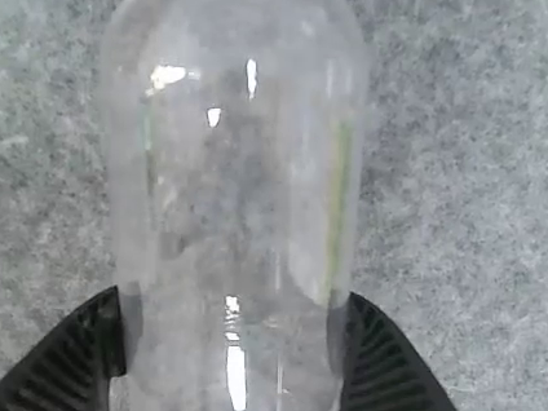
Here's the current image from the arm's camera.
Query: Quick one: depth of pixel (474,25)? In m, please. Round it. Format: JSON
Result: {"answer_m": 0.15}
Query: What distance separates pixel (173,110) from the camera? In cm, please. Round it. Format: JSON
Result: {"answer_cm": 13}
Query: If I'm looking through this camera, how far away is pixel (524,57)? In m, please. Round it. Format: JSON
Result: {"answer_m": 0.16}
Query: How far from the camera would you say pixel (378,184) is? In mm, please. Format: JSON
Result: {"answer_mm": 156}
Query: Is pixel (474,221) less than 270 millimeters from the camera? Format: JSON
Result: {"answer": true}
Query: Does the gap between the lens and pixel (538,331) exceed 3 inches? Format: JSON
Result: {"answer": true}
